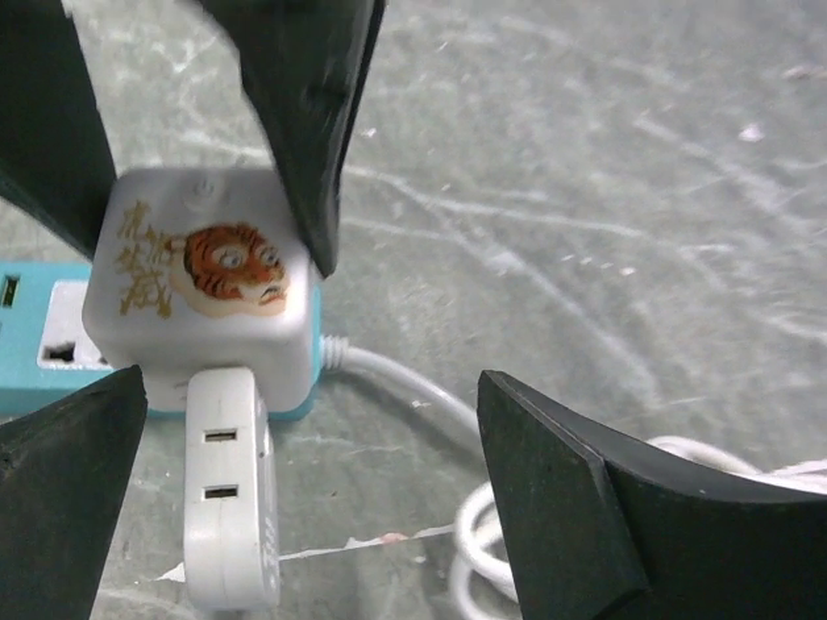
(1) If the photo were flipped upside down, which of the white adapter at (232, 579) or the white charger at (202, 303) would end up nearer the bottom edge?
Solution: The white charger.
(2) If detections are sorted by top-left-origin y in ascending order, which comes first, the white charger or the white adapter?
Solution: The white charger.
(3) To slip past the white adapter without contact, should the gripper travel along the left or right part of the frame?
Solution: Right.
(4) Would the white charger survive a crop that discards the left half of the image?
Solution: No.
